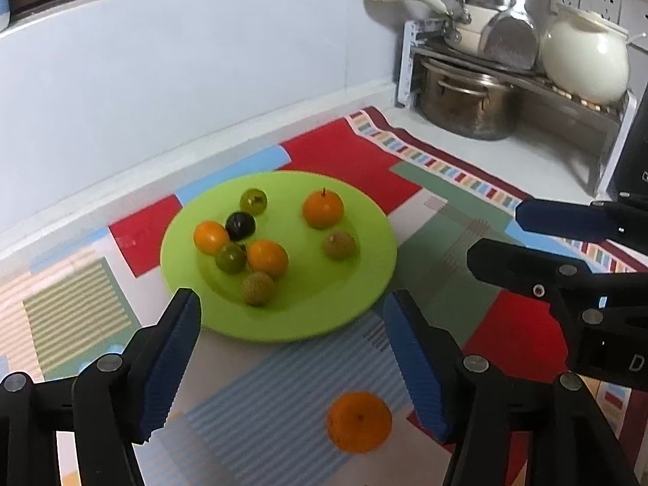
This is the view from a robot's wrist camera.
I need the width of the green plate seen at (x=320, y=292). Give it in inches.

around 8.5 in

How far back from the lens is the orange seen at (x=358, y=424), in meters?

around 0.175 m

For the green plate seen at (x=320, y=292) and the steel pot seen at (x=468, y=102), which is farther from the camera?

the steel pot

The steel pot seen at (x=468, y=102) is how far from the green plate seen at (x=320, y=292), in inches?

around 15.9 in

